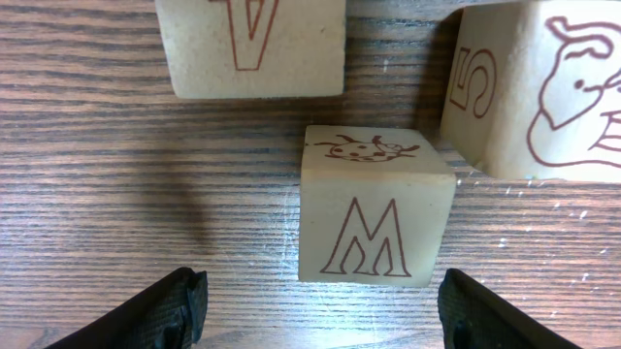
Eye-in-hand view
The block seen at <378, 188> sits 6 cm from the camera.
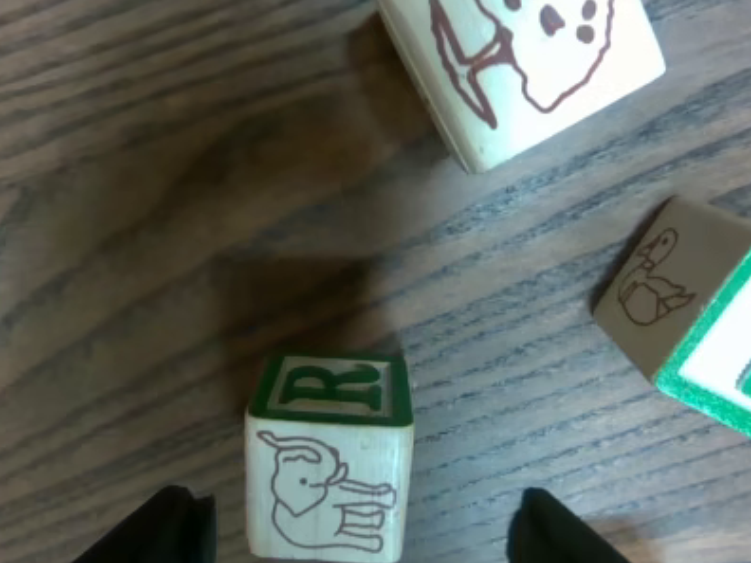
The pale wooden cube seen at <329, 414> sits 11 cm from the camera.
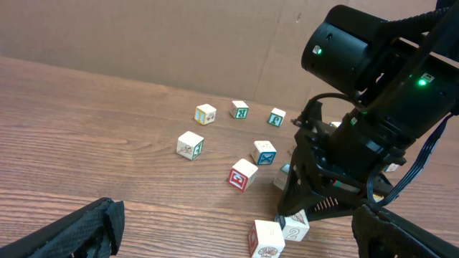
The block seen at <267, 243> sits 24 cm from the camera.
